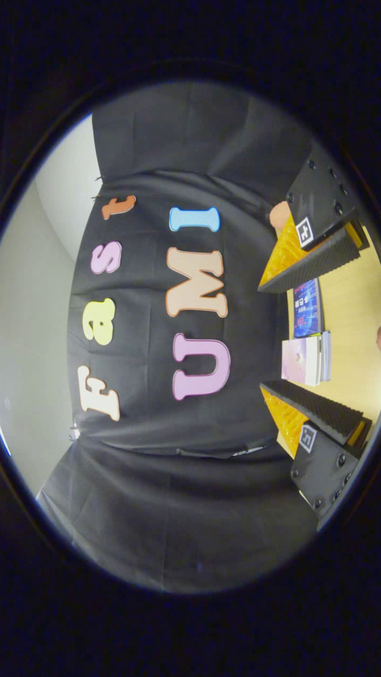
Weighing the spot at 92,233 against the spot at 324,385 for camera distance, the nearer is the spot at 324,385.
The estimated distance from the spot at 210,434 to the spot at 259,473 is 37 centimetres.
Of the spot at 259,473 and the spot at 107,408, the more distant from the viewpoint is the spot at 107,408.
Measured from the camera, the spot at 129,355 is 80 centimetres away.
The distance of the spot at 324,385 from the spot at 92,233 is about 152 centimetres.
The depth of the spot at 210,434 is 77 centimetres.
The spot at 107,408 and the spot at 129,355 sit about 35 centimetres from each other.
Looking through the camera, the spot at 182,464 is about 69 centimetres away.
